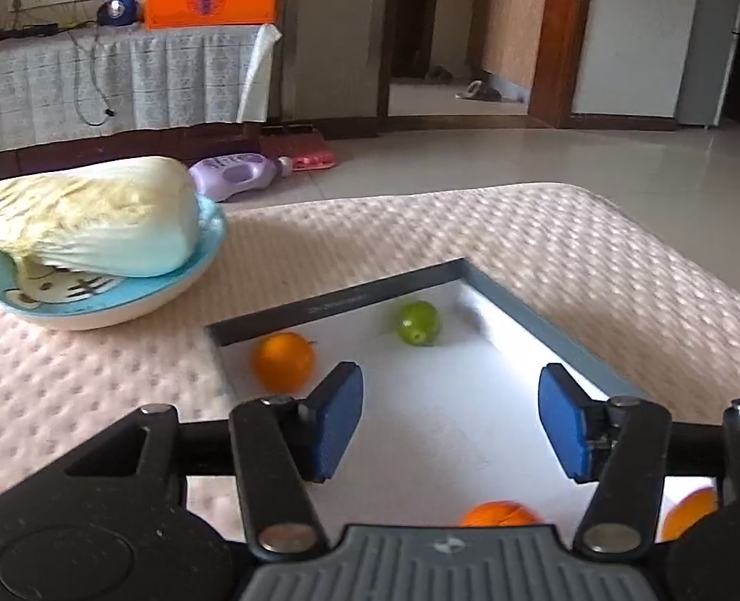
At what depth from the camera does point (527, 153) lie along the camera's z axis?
2.203m

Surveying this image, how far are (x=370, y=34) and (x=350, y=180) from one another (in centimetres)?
63.1

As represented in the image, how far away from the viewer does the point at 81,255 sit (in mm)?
349

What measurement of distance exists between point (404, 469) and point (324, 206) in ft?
1.017

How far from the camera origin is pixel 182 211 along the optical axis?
0.367 metres

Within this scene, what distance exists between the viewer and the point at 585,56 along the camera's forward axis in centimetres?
229.0

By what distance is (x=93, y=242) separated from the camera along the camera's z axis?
0.343m

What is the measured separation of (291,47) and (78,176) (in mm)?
1752

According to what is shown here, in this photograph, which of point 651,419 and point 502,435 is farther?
point 502,435

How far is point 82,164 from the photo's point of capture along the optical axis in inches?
59.46

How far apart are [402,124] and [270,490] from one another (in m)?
2.385

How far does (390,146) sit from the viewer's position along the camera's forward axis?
2.124 m

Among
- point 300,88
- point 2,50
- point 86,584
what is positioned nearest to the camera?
point 86,584

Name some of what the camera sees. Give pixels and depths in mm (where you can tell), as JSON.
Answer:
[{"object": "green fruit", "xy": [418, 321], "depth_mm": 329}, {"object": "orange", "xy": [283, 360], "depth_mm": 289}, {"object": "blue bowl", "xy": [109, 294]}, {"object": "napa cabbage", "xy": [87, 217], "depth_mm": 337}]

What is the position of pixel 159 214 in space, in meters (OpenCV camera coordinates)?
(-0.144, -0.054, 0.349)

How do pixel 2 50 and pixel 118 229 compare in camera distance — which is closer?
pixel 118 229

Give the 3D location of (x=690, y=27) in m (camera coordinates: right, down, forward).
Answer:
(1.729, -1.492, 2.355)

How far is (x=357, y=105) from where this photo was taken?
6.866ft
